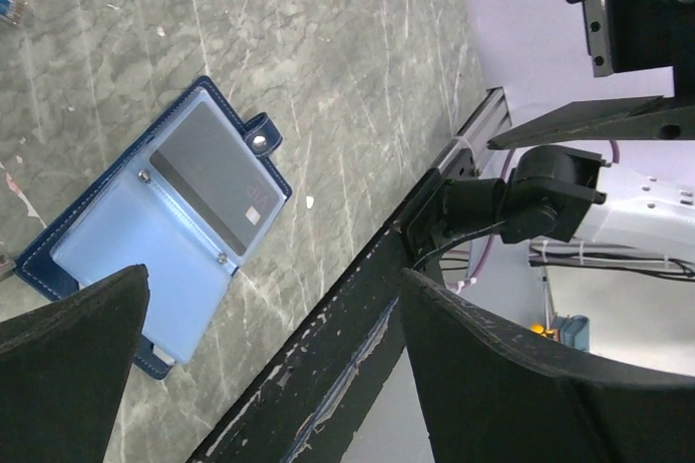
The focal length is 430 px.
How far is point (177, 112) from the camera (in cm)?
25.2
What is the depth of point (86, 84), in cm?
22.3
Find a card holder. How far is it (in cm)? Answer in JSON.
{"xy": [177, 211], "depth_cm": 24.7}
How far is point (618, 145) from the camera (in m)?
0.607
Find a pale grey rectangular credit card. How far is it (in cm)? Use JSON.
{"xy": [204, 159], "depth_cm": 25.9}
